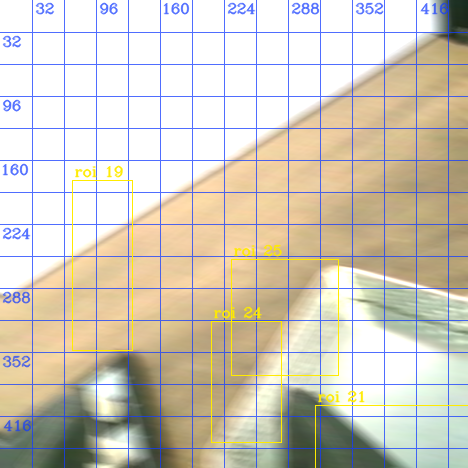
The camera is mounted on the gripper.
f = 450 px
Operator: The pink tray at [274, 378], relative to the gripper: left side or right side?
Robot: Right
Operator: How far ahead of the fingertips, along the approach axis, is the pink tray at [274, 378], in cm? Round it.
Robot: 18cm
